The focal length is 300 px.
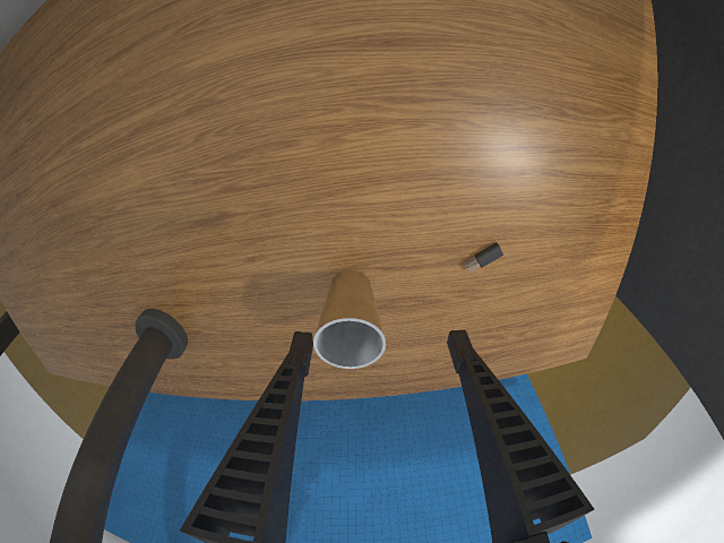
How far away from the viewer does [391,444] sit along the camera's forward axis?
0.630 meters

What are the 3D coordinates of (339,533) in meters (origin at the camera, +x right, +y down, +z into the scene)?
(-0.045, 0.535, 0.450)

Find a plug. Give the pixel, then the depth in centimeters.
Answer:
(484, 257), 31.9 centimeters

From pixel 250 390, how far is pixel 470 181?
45.7 centimetres

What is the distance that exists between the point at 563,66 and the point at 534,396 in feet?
2.489

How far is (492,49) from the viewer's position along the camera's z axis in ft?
0.696

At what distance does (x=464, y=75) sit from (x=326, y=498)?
0.758 meters

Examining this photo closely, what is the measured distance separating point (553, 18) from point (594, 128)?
5.21 inches

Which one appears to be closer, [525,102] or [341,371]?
[525,102]

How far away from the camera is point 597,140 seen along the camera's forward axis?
25.2 cm

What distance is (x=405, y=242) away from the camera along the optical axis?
1.056 feet

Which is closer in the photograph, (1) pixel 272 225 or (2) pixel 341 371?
(1) pixel 272 225

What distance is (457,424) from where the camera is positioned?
649 mm

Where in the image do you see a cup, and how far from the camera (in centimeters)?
(350,336), 31.7 centimeters

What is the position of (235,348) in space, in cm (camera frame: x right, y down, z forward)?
(-18.6, 11.4, 40.7)

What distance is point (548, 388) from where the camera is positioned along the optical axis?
5.244 feet

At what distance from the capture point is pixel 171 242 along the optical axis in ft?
1.028

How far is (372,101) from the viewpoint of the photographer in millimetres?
244
